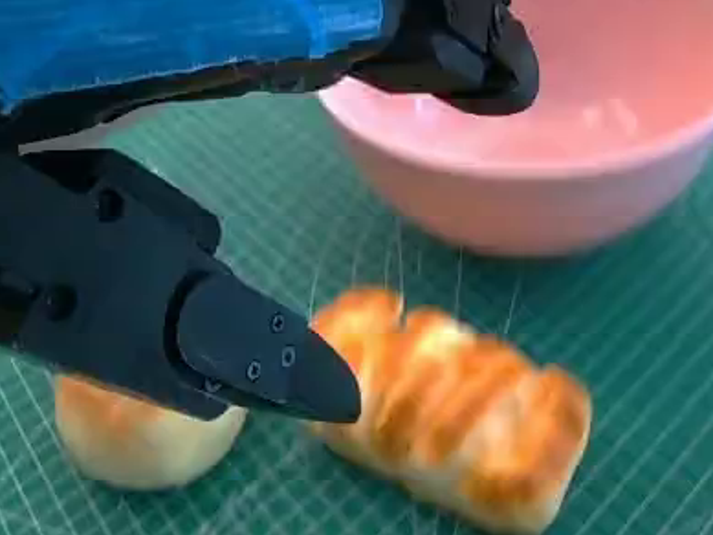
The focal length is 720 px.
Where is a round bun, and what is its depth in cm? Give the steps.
Pixel: (145, 435)
Opposite edges: (56, 424), (221, 455)
Size in the image = sqrt((221 - 56)**2 + (455 - 424)**2) = 168 px
Real size ~ 6.3 cm
Depth = focal length * real size / size in the image = 720 * 6.3 / 168 = 27.0 cm
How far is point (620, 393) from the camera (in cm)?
28.6
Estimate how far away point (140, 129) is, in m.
0.458
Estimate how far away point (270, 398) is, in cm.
12.5
